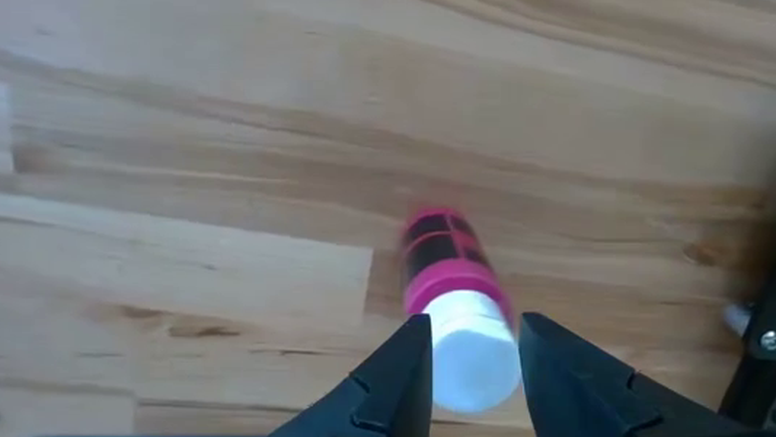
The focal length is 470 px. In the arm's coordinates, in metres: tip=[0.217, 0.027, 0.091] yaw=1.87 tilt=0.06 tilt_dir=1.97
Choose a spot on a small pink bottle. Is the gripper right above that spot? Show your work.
Small pink bottle: pixel (453, 292)
Going straight down, the gripper lands at: (471, 283)
Gap right in the image ≈ -0.005 m
Gap up in the image ≈ -0.003 m
Image right, in the arm's axes = (cos(yaw), sin(yaw)) = (cos(1.87), sin(1.87)) = (-0.295, 0.956)
Image up, in the arm's axes = (-sin(yaw), cos(yaw)) = (-0.956, -0.295)
Move = gap right × image right + gap up × image up = -0.005 × (-0.295, 0.956) + (-0.003) × (-0.956, -0.295) = (0.004, -0.004) m
Target = tip + move = (0.217, 0.027) + (0.004, -0.004) = (0.221, 0.023) m
Length of the move = √(0.004² + (-0.004)²) = 0.006 m
Lined up (within 0.02 m)? 0.006 < 0.02, so yes
